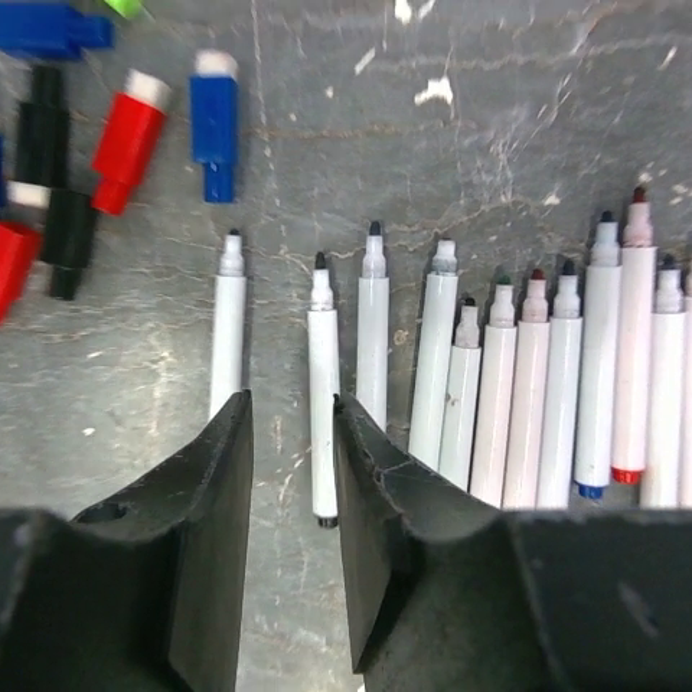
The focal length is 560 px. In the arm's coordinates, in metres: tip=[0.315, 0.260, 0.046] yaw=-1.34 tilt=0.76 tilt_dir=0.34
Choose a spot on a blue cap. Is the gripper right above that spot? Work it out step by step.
Blue cap: at (586, 490)
Spot straight below the gripper: (303, 388)
Gap right in the image ≈ 0.088 m
Gap up in the image ≈ -0.030 m
Image right, in the arm's axes = (cos(yaw), sin(yaw)) = (cos(-1.34), sin(-1.34)) = (0.229, -0.973)
Image up, in the arm's axes = (-sin(yaw), cos(yaw)) = (0.973, 0.229)
Move = gap right × image right + gap up × image up = 0.088 × (0.229, -0.973) + (-0.030) × (0.973, 0.229) = (-0.009, -0.092) m
New position = tip + move = (0.315, 0.260) + (-0.009, -0.092) = (0.306, 0.168) m
Length of the move = √((-0.009)² + (-0.092)²) = 0.092 m
Lined up (within 0.02 m)? 0.092 ≥ 0.02, so no
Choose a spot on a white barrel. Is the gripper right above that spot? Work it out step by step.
White barrel: at (323, 320)
Spot straight below the gripper: (303, 388)
Gap right in the image ≈ 0.007 m
Gap up in the image ≈ 0.021 m
Image right, in the arm's axes = (cos(yaw), sin(yaw)) = (cos(-1.34), sin(-1.34)) = (0.229, -0.973)
Image up, in the arm's axes = (-sin(yaw), cos(yaw)) = (0.973, 0.229)
Move = gap right × image right + gap up × image up = 0.007 × (0.229, -0.973) + 0.021 × (0.973, 0.229) = (0.022, -0.002) m
New position = tip + move = (0.315, 0.260) + (0.022, -0.002) = (0.337, 0.258) m
Length of the move = √(0.022² + (-0.002)²) = 0.022 m
Lined up (within 0.02 m)? 0.022 ≥ 0.02, so no
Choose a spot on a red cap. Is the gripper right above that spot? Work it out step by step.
Red cap: at (9, 245)
Spot straight below the gripper: (303, 388)
Gap right in the image ≈ -0.088 m
Gap up in the image ≈ 0.044 m
Image right, in the arm's axes = (cos(yaw), sin(yaw)) = (cos(-1.34), sin(-1.34)) = (0.229, -0.973)
Image up, in the arm's axes = (-sin(yaw), cos(yaw)) = (0.973, 0.229)
Move = gap right × image right + gap up × image up = -0.088 × (0.229, -0.973) + 0.044 × (0.973, 0.229) = (0.023, 0.096) m
New position = tip + move = (0.315, 0.260) + (0.023, 0.096) = (0.338, 0.356) m
Length of the move = √(0.023² + 0.096²) = 0.099 m
Lined up (within 0.02 m)? 0.099 ≥ 0.02, so no
